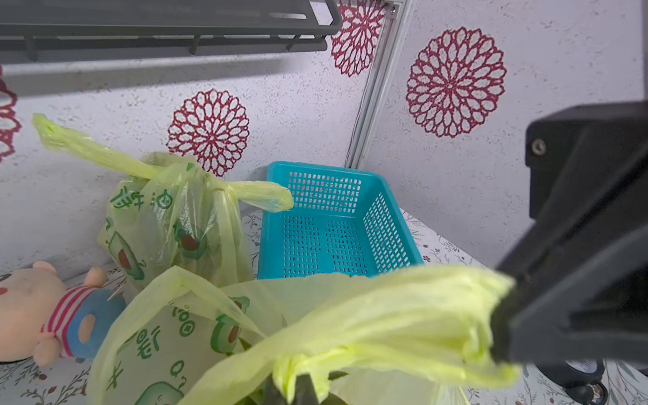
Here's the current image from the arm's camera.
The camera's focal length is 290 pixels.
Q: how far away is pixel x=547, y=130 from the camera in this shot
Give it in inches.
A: Approximately 5.4 in
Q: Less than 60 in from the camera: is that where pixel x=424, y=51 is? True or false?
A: True
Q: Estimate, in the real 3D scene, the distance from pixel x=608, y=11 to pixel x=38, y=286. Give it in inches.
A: Approximately 35.2 in
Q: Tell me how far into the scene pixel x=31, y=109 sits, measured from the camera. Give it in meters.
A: Approximately 0.310 m
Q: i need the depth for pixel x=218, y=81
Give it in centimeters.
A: Approximately 47.4 cm
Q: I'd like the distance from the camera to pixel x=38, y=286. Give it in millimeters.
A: Approximately 329 mm
